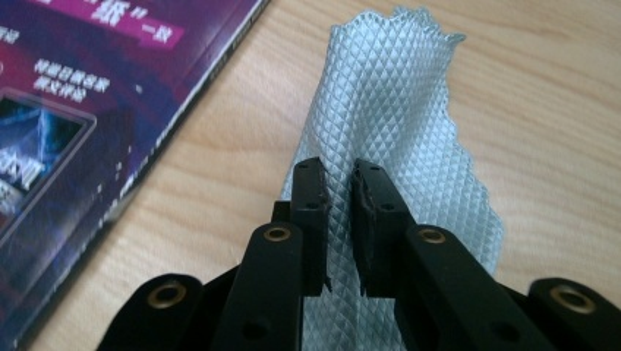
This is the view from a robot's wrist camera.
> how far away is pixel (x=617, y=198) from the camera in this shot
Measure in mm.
~118 mm
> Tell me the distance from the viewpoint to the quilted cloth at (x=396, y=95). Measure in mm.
~95 mm
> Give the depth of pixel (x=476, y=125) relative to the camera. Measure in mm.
~125 mm
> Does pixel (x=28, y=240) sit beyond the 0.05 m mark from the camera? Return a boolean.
True
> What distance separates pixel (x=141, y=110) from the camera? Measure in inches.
~4.8 in
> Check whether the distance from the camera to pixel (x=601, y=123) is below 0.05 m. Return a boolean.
False
